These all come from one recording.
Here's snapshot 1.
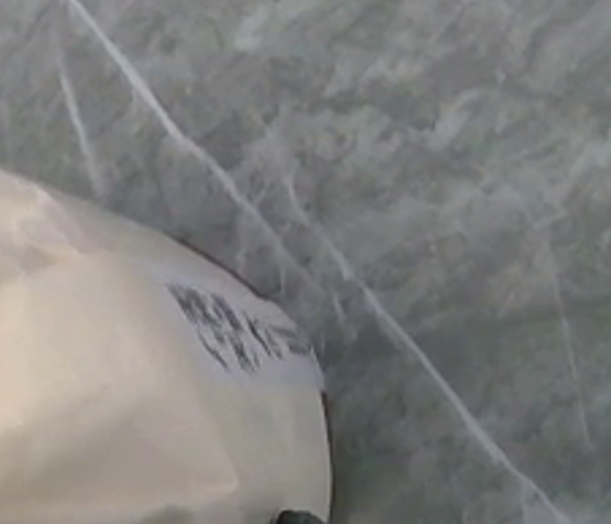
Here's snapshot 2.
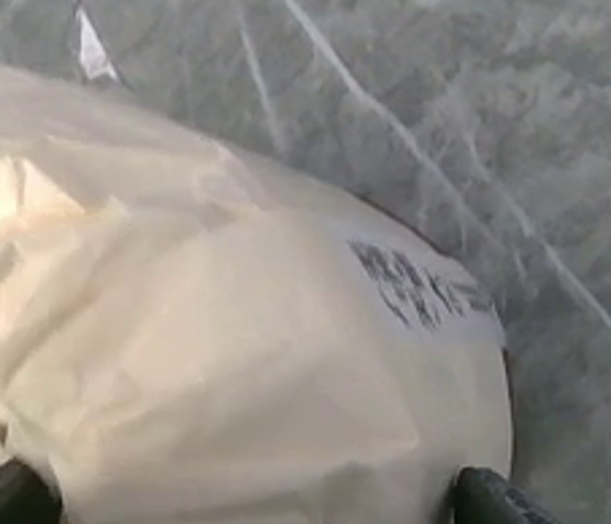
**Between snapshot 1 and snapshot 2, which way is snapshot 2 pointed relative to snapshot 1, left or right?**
left

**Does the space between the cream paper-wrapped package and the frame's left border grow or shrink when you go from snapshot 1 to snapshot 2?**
grow

